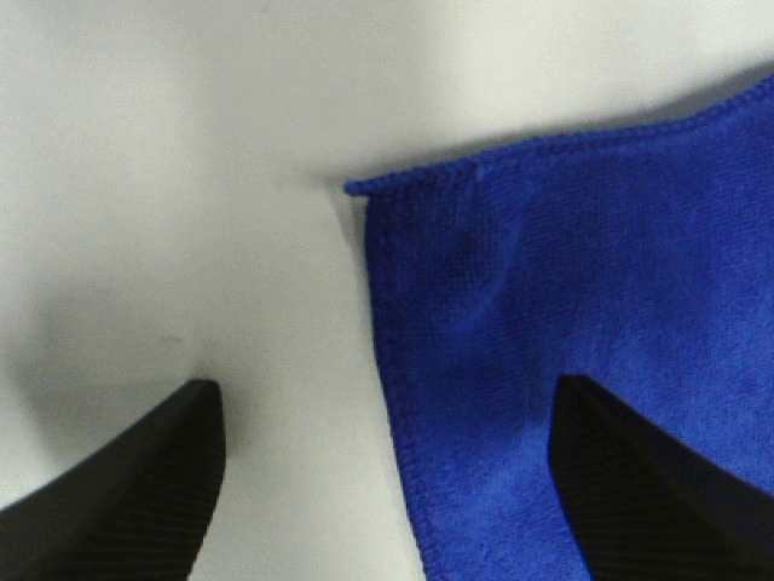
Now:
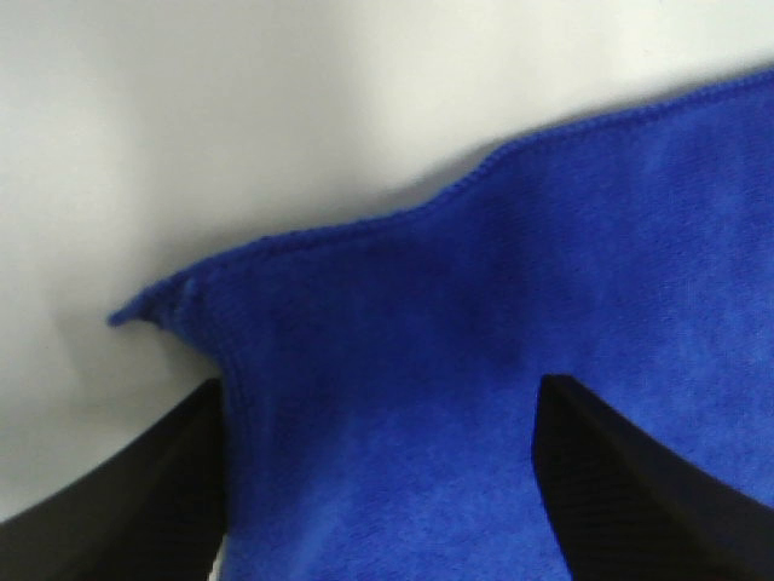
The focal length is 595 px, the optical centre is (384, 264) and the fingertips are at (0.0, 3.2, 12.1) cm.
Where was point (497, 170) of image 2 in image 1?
[770, 94]
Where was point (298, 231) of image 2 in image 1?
[565, 135]
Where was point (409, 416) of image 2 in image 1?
[649, 339]
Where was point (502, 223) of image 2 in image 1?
[763, 150]
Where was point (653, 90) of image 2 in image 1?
out of view
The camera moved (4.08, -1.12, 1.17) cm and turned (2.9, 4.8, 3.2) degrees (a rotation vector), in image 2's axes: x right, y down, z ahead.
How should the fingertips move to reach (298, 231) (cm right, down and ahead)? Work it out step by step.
Same point in image 1: (565, 135)
Lens distortion: small
With the camera's turn undone = (565, 135) rotated by (-2.9, -4.8, -3.2) degrees = (504, 160)
Disparity in x = 504 - 298 = 206 px
Pixels from centre = 504 - 384 = 120 px
Depth = (focal length * move right - pixels from centre * move ahead) / disparity = (595 * 4.08 - 120 * 1.17) / 206 = (2427.6 - 140.4) / 206 = 2287.2 / 206 = 11.1 cm
Right of the camera = (x - centre x) * depth / focal length = (298 - 384) * 11.1 / 595 = -1.6 cm
Down from the camera = (y - centre y) * depth / focal length = (231 - 264) * 11.1 / 595 = -0.6 cm
Offset = (right, down, depth) - fingertips = (-1.6, -0.6, 11.1) - (0.0, 3.2, 12.1) = (-1.6, -3.8, -1.0) cm
If I closed now, would that point be between the fingertips? no
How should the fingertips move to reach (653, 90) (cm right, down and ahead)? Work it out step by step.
Same point in image 1: out of view, so can't triangulate
Depth by eye ~ 13.6 cm
Right of the camera = (x - centre x) * depth / focal length = (653 - 384) * 13.6 / 595 = 6.1 cm
Down from the camera = (y - centre y) * depth / focal length = (90 - 264) * 13.6 / 595 = -4.0 cm
Offset = (right, down, depth) - fingertips = (6.1, -4.0, 13.6) - (0.0, 3.2, 12.1) = (6.1, -7.2, 1.5) cm
If I closed now, would that point be between the fingertips? no
